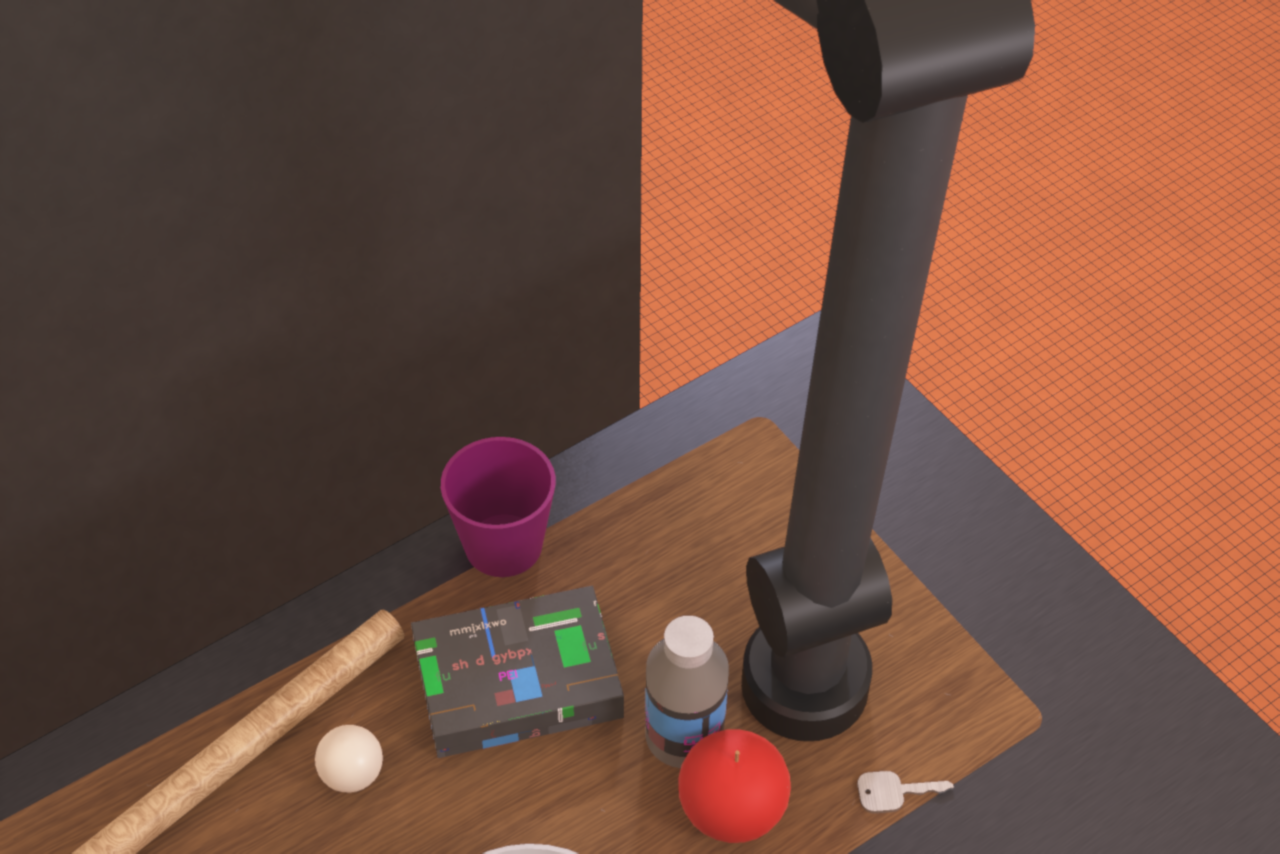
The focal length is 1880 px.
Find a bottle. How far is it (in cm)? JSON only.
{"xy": [684, 690], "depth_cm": 116.5}
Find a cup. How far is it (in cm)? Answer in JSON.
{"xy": [499, 498], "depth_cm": 134.5}
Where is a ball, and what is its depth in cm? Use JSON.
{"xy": [348, 758], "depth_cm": 119.2}
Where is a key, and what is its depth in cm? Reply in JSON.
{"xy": [891, 791], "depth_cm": 121.9}
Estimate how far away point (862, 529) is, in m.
1.09
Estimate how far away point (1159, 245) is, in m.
2.69
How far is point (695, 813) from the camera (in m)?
1.17
